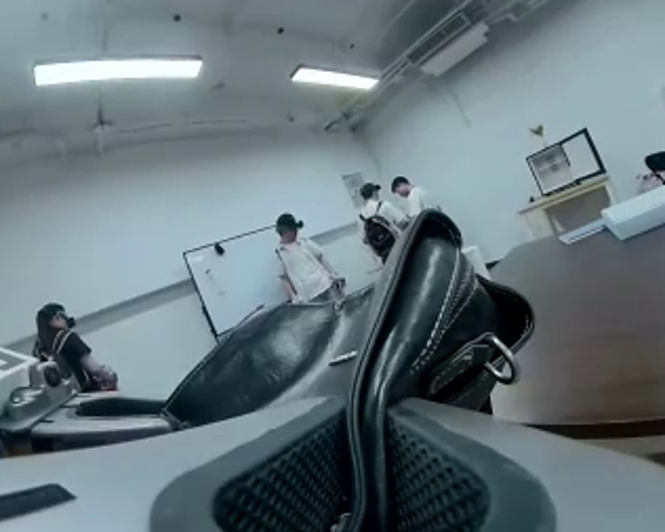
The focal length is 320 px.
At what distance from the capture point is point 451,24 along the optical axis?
3004mm

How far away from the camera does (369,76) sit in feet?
10.780

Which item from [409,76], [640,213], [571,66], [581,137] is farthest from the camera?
[409,76]

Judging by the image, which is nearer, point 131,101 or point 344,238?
point 131,101

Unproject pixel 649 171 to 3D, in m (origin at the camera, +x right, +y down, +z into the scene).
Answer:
(3.612, -1.029, 2.515)

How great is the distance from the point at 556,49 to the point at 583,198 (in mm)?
1943

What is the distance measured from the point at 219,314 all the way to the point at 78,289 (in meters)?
1.408

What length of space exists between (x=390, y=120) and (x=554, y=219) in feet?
9.964

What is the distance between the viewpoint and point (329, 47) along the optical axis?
3370 mm

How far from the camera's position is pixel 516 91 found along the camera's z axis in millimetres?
3395

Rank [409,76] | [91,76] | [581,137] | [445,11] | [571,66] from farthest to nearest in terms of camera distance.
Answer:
[409,76]
[445,11]
[571,66]
[581,137]
[91,76]

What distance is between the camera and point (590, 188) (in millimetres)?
2508

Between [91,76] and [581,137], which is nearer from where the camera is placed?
[91,76]

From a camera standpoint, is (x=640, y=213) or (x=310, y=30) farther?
(x=310, y=30)

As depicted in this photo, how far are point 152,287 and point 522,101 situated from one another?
4.919 meters

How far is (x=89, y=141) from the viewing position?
2.855 meters

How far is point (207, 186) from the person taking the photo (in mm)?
3630

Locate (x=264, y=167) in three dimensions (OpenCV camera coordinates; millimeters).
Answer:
(-940, -1324, 4146)

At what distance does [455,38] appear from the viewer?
310.2 centimetres

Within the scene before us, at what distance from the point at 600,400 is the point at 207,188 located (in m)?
3.940

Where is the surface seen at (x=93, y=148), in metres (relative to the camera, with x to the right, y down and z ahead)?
(-2.646, -1.226, 2.949)

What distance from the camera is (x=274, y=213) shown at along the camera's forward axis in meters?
4.077

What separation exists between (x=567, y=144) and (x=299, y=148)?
355.3 cm
